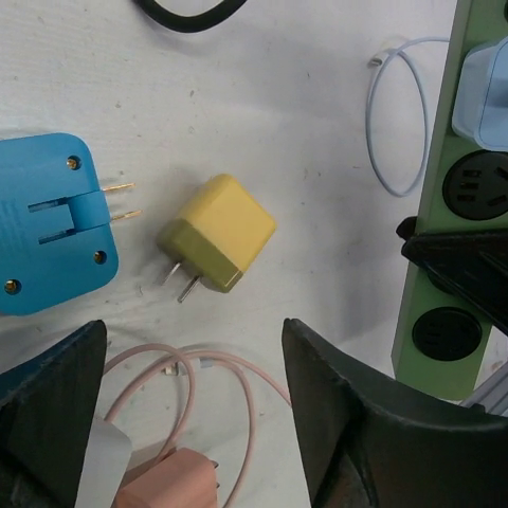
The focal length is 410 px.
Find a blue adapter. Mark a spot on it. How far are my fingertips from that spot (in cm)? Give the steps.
Where the fingertips would meet: at (195, 325), depth: about 14.8 cm
Blue adapter: at (20, 221), depth: about 15.1 cm
Ahead = object depth - fingertip depth = 15.1 - 14.8 = 0.3 cm
Right of the fingertips: about -6.5 cm
Down from the fingertips: about -3.8 cm
Distance = sqrt(ahead^2 + right^2 + down^2) = sqrt(0.3^2 + (-6.5)^2 + (-3.8)^2) = 7.5 cm
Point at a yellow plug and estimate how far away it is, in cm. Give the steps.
Position in the image: (217, 235)
Opposite edges: (178, 212), (242, 273)
Apparent size = sqrt((242 - 178)^2 + (273 - 212)^2) = 88 px
Physical size: about 4.4 cm
Depth = focal length * physical size / apparent size = 410 * 4.4 / 88 = 20.5 cm
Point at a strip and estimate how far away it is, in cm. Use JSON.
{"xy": [460, 192], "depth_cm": 21.0}
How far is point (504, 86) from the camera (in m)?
0.158
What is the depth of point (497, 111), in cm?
16.2
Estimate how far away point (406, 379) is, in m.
0.261
